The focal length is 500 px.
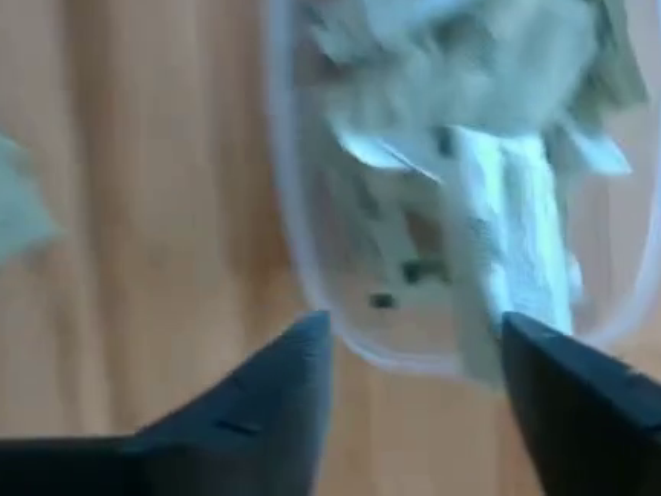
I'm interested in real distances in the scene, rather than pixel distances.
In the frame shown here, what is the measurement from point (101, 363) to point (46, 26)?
108 mm

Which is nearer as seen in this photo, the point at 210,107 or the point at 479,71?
the point at 479,71

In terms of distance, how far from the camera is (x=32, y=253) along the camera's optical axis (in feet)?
0.550

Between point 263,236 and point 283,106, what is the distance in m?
0.043

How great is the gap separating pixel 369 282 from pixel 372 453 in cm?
6.2

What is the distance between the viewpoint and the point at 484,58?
126 mm

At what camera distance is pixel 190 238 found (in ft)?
0.549

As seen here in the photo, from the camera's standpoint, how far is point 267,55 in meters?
0.161

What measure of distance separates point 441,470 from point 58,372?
13.5 centimetres

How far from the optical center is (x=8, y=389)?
0.172 meters

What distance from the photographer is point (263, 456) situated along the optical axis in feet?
0.205

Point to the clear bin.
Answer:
[475, 167]

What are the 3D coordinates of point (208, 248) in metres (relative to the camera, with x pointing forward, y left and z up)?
(0.168, 0.040, 0.000)

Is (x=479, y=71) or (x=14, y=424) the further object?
(x=14, y=424)

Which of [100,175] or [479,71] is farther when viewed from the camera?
[100,175]

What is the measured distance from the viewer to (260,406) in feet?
0.219

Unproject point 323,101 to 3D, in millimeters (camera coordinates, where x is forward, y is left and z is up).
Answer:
(159, 2, 47)

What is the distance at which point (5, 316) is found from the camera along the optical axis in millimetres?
169
